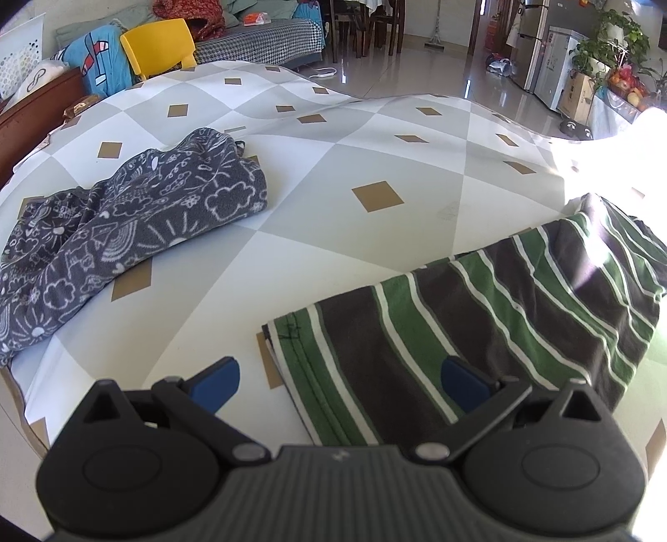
Query: Estimate the real-world distance between the glossy tiled floor at (438, 75) and the surface at (547, 121). Measure in inches.
Result: 36.9 inches
Query: Would the glossy tiled floor at (438, 75) be farther from the viewpoint than the surface at (547, 121)?
Result: yes
Query: If I'm looking through this camera, how far away is the surface at (262, 329) in inches?
Result: 8.3 inches
Query: Which lies at the greater depth: the surface at (468, 386) or the surface at (507, 248)?
Result: the surface at (507, 248)
Query: Relative to the camera, is the surface at (238, 311) nearer than the surface at (508, 168)?
Result: yes
